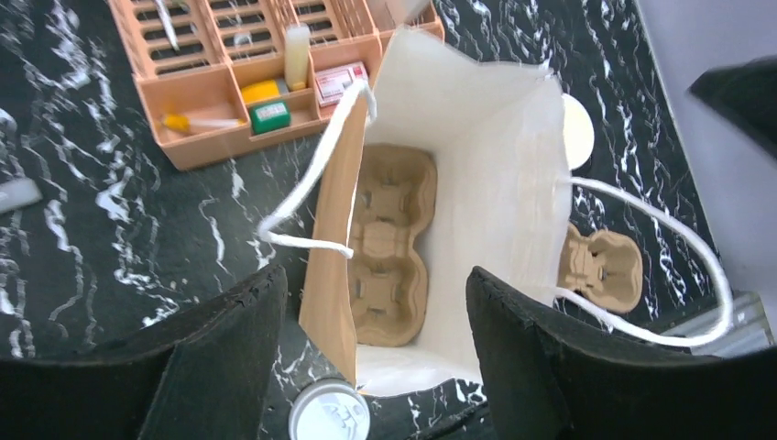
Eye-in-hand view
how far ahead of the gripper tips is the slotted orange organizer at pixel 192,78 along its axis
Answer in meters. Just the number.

0.268

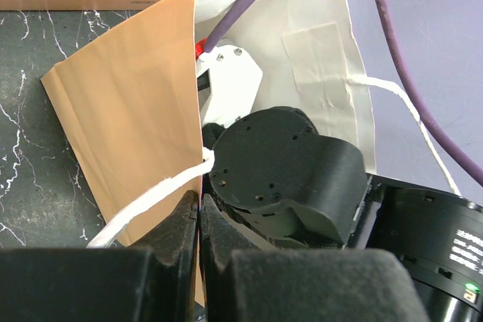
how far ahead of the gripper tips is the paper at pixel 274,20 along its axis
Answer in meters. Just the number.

0.128

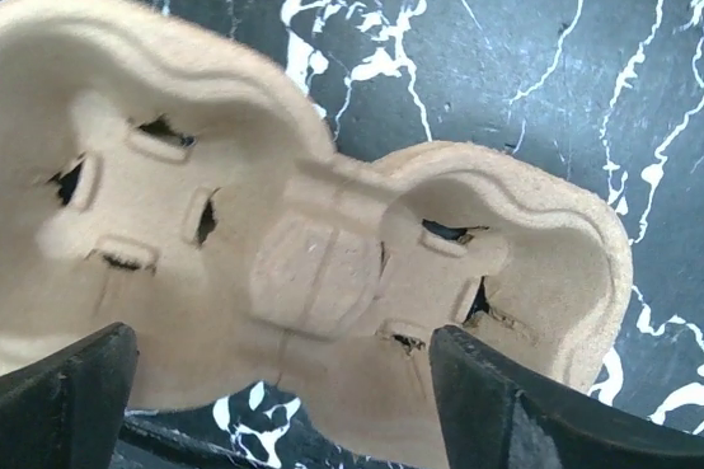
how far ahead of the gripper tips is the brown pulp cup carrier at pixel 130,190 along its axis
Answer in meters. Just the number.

0.054

